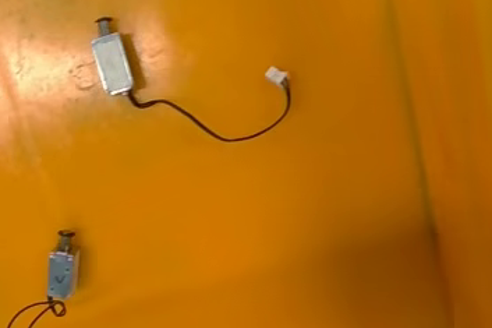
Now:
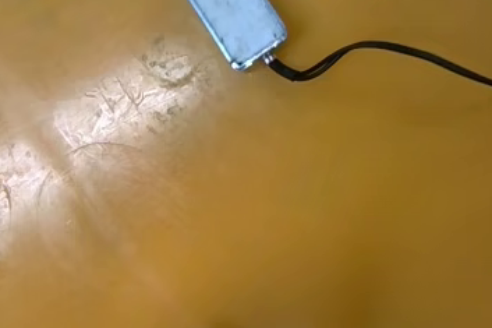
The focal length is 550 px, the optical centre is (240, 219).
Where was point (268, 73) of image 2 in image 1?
[124, 99]
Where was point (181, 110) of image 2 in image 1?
[81, 102]
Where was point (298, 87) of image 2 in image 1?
[137, 110]
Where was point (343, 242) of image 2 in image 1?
[142, 189]
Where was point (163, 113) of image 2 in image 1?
[73, 100]
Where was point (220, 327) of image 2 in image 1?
[71, 213]
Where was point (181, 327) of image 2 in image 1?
[51, 207]
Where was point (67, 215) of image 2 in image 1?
[10, 133]
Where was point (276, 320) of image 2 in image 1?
[100, 218]
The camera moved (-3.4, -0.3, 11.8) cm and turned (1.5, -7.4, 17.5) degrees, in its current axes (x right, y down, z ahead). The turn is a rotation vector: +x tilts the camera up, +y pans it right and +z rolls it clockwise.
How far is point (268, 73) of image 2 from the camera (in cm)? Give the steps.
Match in image 1: (124, 99)
Lens distortion: small
Corrected for the turn = (124, 99) rotated by (-1.5, 7.4, -17.5) degrees = (168, 145)
Disparity in x = 168 - 268 = -100 px
Pixels from centre = 168 - 240 = -72 px
Depth = (focal length × move right - pixels from centre × move ahead) / disparity = (550 × (-3.4) - (-72) × 11.8) / (-100) = (-1870 - (-849.6)) / (-100) = -1020.4 / (-100) = 10.2 cm
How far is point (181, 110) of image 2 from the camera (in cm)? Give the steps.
Match in image 1: (81, 102)
Lens distortion: small
Corrected for the turn = (81, 102) rotated by (-1.5, 7.4, -17.5) degrees = (131, 161)
Disparity in y = 161 - 110 = 51 px
Pixels from centre = 161 - 219 = -58 px
Depth = (focal length × move down - pixels from centre × move ahead) / disparity = (550 × (-0.3) - (-58) × 11.8) / 51 = (-165 - (-684.4)) / 51 = 519.4 / 51 = 10.2 cm
